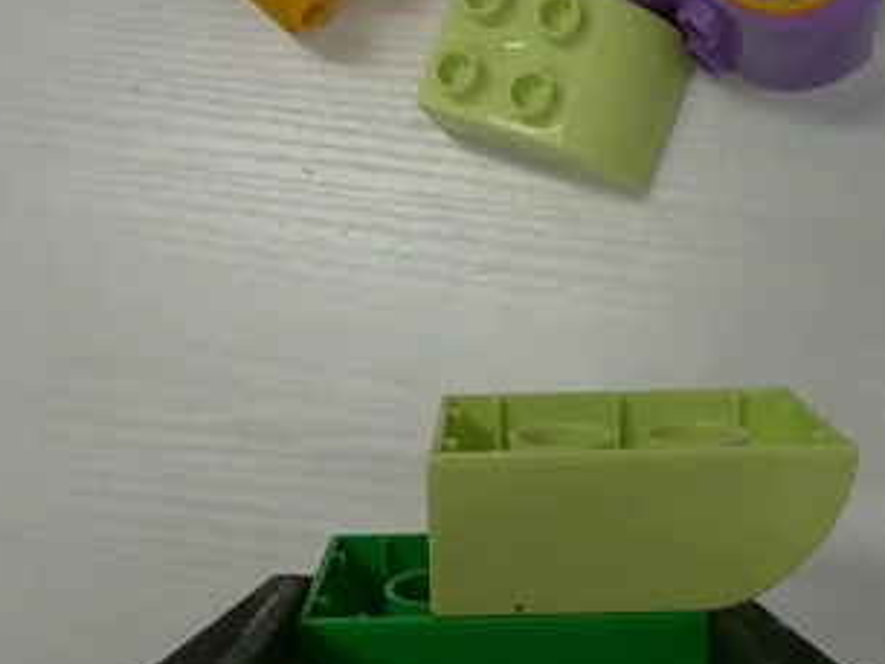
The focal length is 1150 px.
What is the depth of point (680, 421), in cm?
14.3
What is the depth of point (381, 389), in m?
0.249
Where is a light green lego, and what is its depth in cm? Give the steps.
Position in the image: (558, 73)
Opposite edges: (439, 36), (677, 112)
Span in the image = √((677 - 439)² + (112 - 36)²) = 250 px
True span ≈ 5.0 cm
Depth = focal length · true span / span in the image = 1150 · 5.0 / 250 = 23.0 cm
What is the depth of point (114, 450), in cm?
26.4
